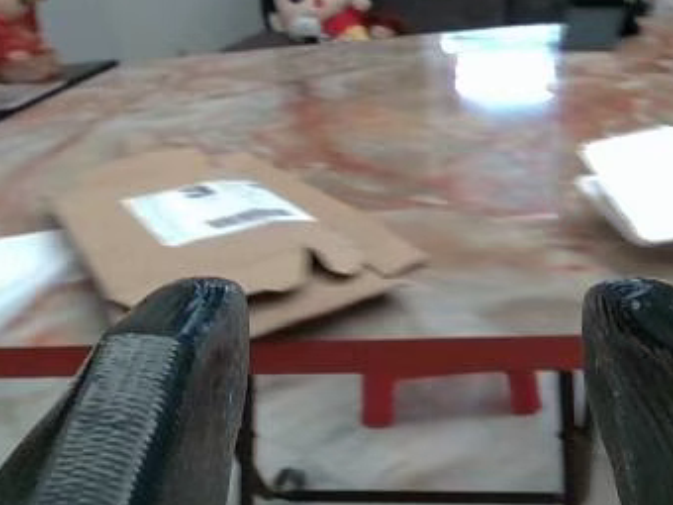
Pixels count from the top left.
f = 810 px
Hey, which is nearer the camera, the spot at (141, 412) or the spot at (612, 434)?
spot at (141, 412)
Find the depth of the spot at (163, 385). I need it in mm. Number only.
68
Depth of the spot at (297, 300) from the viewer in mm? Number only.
378
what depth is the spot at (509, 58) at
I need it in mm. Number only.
895
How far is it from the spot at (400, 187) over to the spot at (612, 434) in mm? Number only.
445
